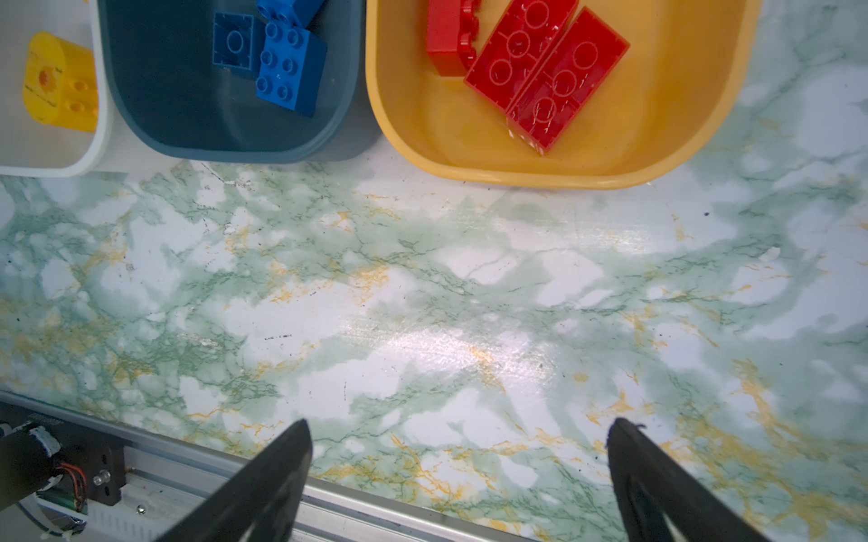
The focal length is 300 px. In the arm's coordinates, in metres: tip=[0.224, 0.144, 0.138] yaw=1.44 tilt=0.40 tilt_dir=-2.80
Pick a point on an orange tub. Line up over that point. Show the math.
Orange tub: at (661, 104)
Spot straight below the gripper: (487, 317)
Error right in the picture ≈ 0.098 m
Error up in the picture ≈ 0.126 m
Picture right, in the arm's axes = (cos(yaw), sin(yaw)) = (cos(1.44), sin(1.44)) = (0.130, 0.991)
Picture up, in the arm's axes = (-sin(yaw), cos(yaw)) = (-0.991, 0.130)
Move = error right × picture right + error up × picture up = 0.098 × (0.130, 0.991) + 0.126 × (-0.991, 0.130) = (-0.112, 0.113) m
New position = tip + move = (0.224, 0.144) + (-0.112, 0.113) = (0.112, 0.257) m
Distance to move = √((-0.112)² + 0.113²) = 0.159 m
Lined up before moving (within 0.02 m)? 0.159 ≥ 0.02, so no
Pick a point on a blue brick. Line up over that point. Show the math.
Blue brick: at (294, 51)
Spot straight below the gripper: (487, 317)
Error right in the picture ≈ -0.128 m
Error up in the picture ≈ 0.171 m
Picture right, in the arm's axes = (cos(yaw), sin(yaw)) = (cos(1.44), sin(1.44)) = (0.130, 0.991)
Picture up, in the arm's axes = (-sin(yaw), cos(yaw)) = (-0.991, 0.130)
Move = error right × picture right + error up × picture up = -0.128 × (0.130, 0.991) + 0.171 × (-0.991, 0.130) = (-0.186, -0.105) m
New position = tip + move = (0.224, 0.144) + (-0.186, -0.105) = (0.038, 0.039) m
Distance to move = √((-0.186)² + (-0.105)²) = 0.214 m
Lined up before moving (within 0.02 m)? 0.214 ≥ 0.02, so no
